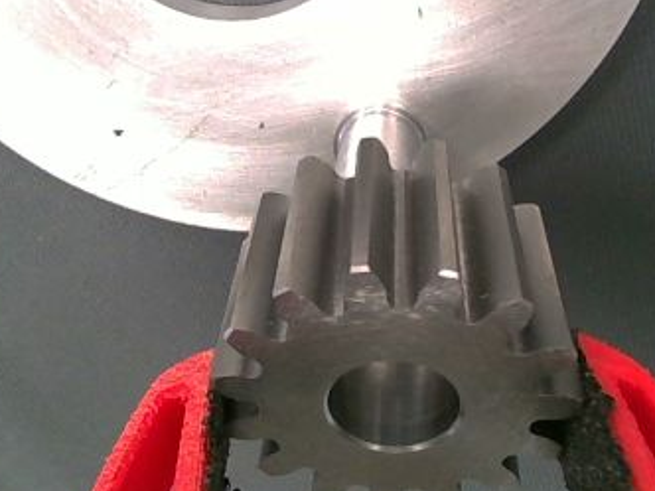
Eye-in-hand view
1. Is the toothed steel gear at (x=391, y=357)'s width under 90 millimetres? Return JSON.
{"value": true}
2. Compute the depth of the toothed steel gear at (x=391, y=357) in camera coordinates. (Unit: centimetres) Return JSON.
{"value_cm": 8.1}
